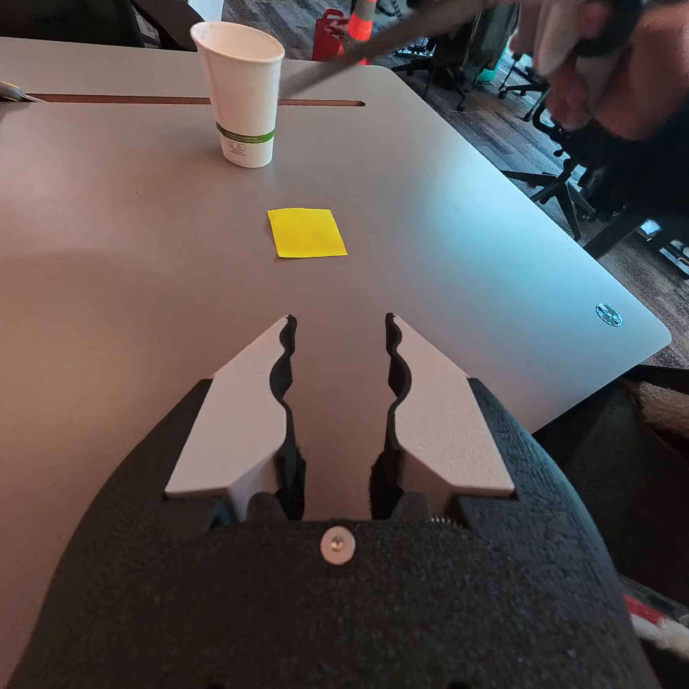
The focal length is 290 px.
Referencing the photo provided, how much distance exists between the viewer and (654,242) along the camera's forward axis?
1.86 meters

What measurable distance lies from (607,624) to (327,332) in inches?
9.52

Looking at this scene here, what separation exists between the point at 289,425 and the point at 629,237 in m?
2.74

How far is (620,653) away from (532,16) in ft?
1.24

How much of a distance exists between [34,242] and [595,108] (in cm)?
52.5

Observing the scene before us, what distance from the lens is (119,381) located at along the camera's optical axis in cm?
21.5

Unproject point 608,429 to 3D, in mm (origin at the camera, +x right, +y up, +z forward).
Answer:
(259, -84, 285)

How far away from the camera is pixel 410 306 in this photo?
0.31 m

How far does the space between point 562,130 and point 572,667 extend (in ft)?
6.62

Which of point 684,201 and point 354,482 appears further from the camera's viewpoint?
point 684,201

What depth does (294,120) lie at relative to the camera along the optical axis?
45.5 centimetres

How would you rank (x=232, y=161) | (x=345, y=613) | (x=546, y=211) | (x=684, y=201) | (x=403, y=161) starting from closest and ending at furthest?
1. (x=345, y=613)
2. (x=684, y=201)
3. (x=232, y=161)
4. (x=403, y=161)
5. (x=546, y=211)

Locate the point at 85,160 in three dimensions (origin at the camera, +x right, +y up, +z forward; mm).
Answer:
(-286, 202, 320)

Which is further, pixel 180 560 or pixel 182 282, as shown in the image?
pixel 182 282

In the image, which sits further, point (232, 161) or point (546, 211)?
point (546, 211)

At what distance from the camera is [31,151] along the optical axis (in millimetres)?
310

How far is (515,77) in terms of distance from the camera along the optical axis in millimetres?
3168

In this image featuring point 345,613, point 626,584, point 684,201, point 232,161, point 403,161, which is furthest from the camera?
point 403,161

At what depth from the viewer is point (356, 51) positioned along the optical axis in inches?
8.84

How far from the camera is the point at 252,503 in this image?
0.198 feet

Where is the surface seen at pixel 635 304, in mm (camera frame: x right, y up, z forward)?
(391, 53, 391)

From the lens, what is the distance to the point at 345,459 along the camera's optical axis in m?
0.22

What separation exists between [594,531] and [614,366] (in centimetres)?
37.1
